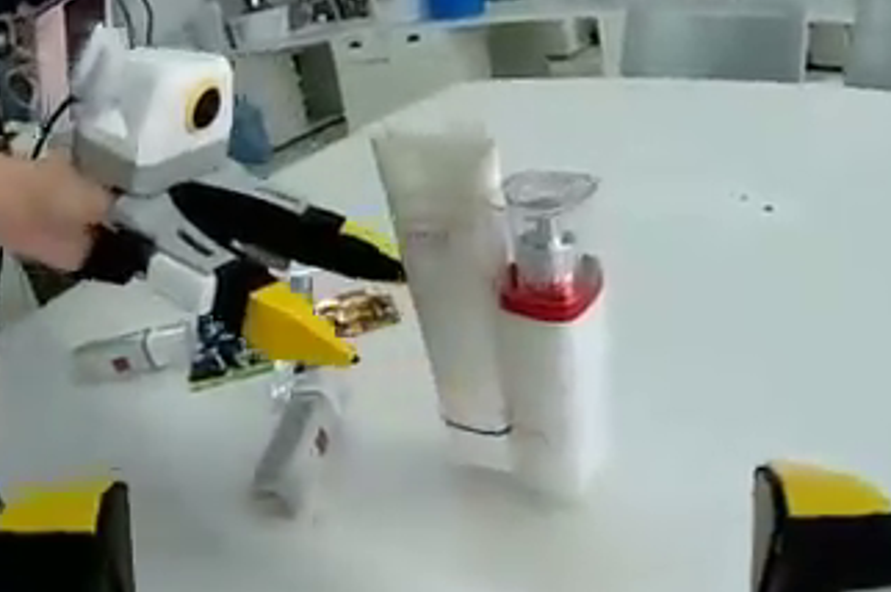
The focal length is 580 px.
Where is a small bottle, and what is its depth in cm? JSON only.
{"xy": [552, 349], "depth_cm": 22.8}
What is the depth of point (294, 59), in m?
3.897
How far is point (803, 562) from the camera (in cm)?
6.2
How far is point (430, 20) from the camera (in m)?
3.001
